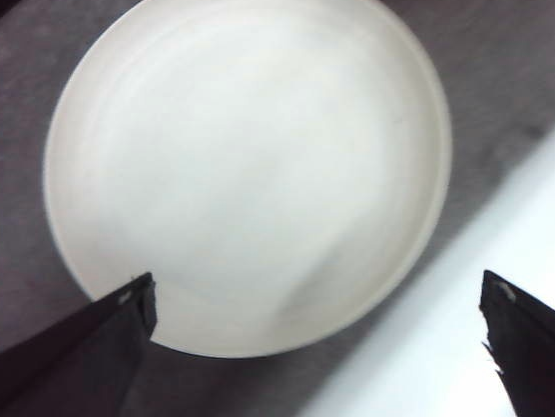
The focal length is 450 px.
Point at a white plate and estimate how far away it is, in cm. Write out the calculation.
Position in the image: (250, 141)
Edge pixels: (89, 50), (410, 268)
Apparent size = sqrt((410 - 89)^2 + (268 - 50)^2) = 388 px
True size: about 20.3 cm
Depth = focal length * true size / apparent size = 450 * 20.3 / 388 = 23.5 cm
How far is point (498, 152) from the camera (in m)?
0.25
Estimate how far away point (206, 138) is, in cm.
25.4
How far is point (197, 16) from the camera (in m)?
0.26
